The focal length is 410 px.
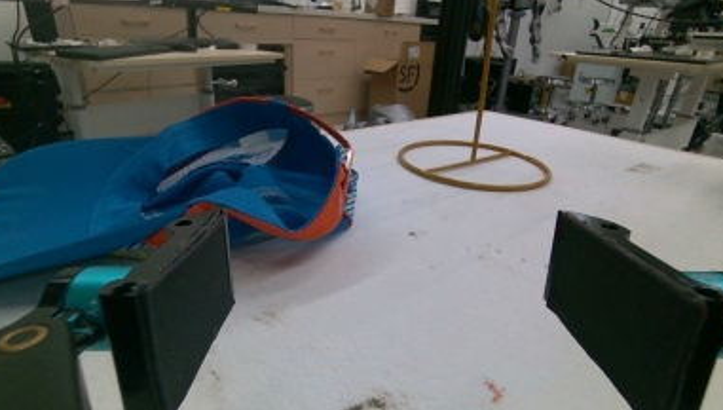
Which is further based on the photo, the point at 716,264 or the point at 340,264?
the point at 716,264

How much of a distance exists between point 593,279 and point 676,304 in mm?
21

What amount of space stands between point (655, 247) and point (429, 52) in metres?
3.050

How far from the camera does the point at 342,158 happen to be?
28.0 cm

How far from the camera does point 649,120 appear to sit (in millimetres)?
1908

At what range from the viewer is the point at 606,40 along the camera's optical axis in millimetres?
3411

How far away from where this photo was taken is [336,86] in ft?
10.197

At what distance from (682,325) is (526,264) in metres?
0.210

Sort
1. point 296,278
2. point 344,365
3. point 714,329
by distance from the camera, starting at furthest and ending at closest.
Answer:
point 296,278
point 344,365
point 714,329

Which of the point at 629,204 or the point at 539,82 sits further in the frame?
the point at 539,82

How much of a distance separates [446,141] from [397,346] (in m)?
0.378

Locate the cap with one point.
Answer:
[183, 188]

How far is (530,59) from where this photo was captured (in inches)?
143.05

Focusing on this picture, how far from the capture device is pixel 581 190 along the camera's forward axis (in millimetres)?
403

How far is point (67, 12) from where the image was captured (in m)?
2.014

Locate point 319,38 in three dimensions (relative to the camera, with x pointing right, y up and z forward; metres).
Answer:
(-0.291, 1.148, 2.860)

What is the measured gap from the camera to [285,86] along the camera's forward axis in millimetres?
2831

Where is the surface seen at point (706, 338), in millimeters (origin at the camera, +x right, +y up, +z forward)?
(52, -20, 62)
